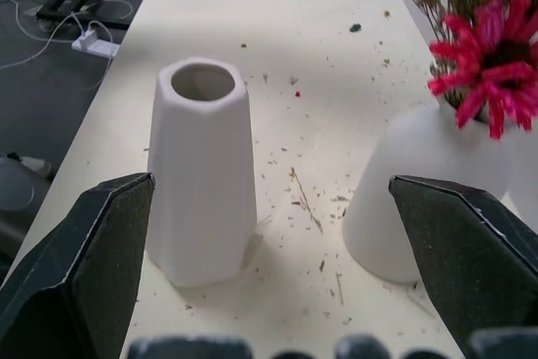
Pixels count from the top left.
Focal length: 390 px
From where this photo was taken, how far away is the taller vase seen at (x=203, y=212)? 202 mm
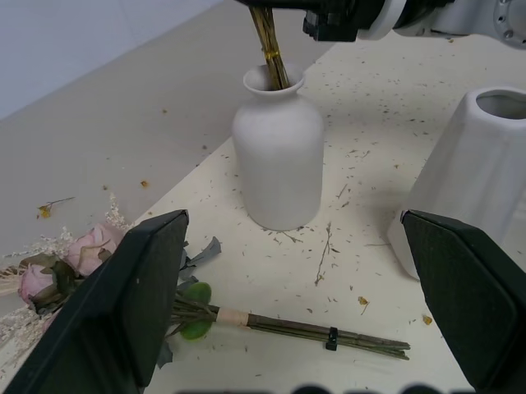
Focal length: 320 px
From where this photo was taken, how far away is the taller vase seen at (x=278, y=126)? 229 mm
